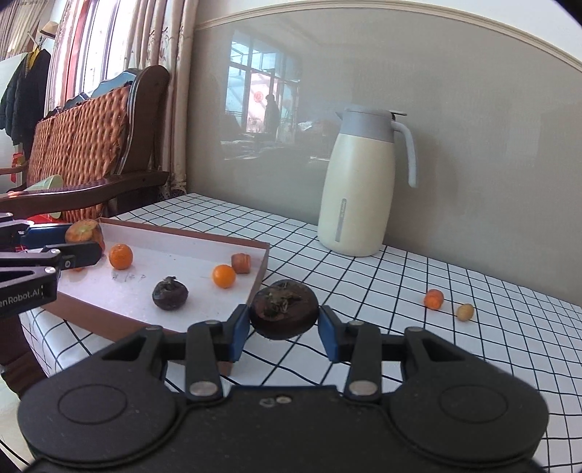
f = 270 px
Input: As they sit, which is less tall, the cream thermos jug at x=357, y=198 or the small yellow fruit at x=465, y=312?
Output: It's the small yellow fruit.
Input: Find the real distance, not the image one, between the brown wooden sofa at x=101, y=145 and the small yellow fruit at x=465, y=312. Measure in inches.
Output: approx 39.3 inches
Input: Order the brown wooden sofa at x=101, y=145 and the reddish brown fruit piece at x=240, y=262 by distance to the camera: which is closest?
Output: The nearer one is the reddish brown fruit piece.
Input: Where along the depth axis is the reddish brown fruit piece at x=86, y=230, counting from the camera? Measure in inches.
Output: Looks like 6.9 inches.
